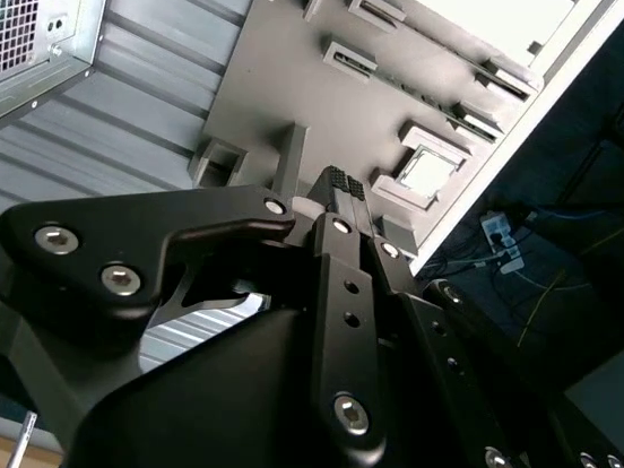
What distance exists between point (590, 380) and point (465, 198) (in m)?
1.670

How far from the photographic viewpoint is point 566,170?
4.049ft

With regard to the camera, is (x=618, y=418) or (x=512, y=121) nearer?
(x=512, y=121)

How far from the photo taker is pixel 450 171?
36.2cm

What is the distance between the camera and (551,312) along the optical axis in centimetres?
154.9

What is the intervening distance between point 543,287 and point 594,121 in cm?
58.1

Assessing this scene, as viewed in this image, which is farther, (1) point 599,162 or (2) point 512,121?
(1) point 599,162

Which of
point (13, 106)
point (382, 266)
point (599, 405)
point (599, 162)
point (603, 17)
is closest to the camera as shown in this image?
point (382, 266)

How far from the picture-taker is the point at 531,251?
1.397m

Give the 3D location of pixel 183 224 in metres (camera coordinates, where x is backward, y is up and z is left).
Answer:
(-0.090, 0.002, 0.026)

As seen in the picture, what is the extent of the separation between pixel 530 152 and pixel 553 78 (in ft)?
3.218

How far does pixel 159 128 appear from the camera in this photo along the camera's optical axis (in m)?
0.371

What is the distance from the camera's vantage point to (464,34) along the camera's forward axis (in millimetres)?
314

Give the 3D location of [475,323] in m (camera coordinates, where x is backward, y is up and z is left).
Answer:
(-0.111, -0.022, -0.040)

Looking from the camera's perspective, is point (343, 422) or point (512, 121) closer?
point (343, 422)

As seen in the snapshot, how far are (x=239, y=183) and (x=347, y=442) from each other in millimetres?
343

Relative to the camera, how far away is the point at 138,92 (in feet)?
1.160

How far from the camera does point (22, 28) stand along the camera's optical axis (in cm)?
25.4

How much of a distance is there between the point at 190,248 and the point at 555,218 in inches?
56.43

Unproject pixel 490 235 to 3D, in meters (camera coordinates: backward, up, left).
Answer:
(-1.361, -0.005, -0.542)

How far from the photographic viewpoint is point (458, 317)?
0.112m

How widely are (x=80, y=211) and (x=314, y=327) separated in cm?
4.7

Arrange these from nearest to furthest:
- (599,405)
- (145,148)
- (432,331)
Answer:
(432,331)
(145,148)
(599,405)
